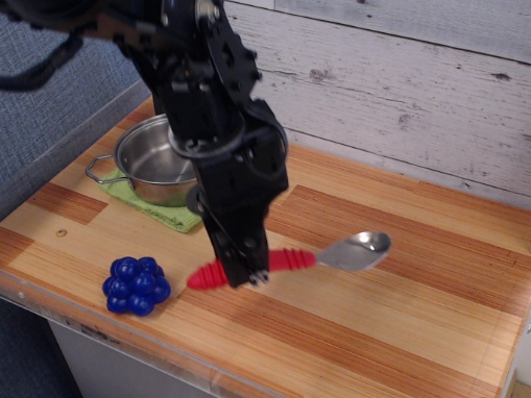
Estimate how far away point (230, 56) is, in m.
0.30
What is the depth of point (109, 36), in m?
0.25
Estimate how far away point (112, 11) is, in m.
0.21
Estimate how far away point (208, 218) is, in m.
0.39
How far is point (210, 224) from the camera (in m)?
0.39
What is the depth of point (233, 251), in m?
0.35
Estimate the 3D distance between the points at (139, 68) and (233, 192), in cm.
8.2
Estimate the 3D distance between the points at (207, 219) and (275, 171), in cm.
6.6
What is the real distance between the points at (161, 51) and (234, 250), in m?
0.12
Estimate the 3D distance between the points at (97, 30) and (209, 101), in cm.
6.3
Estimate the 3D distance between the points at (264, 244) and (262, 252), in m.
0.007
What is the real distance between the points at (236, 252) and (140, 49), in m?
0.12
